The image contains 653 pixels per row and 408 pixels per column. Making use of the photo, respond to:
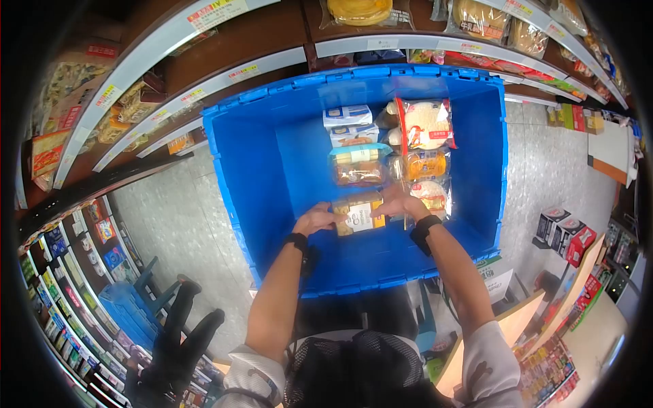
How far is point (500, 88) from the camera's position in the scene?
0.888ft

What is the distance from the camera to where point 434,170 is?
51.9cm

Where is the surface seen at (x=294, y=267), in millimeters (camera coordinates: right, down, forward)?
(-71, 109, 353)

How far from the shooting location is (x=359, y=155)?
52.4 cm

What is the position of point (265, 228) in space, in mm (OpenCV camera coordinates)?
(-171, 56, 493)

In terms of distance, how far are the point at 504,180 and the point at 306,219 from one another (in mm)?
453

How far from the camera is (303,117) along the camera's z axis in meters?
0.634

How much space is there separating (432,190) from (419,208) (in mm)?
189

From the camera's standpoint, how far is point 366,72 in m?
0.269

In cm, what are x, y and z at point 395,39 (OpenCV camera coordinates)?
(11.9, -32.5, 29.7)

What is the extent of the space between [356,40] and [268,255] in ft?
1.640

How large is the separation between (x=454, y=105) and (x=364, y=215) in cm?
38.7

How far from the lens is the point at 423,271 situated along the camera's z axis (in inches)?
15.98

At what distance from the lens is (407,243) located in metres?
0.518

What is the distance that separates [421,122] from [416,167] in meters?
0.122

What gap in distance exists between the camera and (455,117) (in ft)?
1.468

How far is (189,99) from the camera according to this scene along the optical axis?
0.335 metres
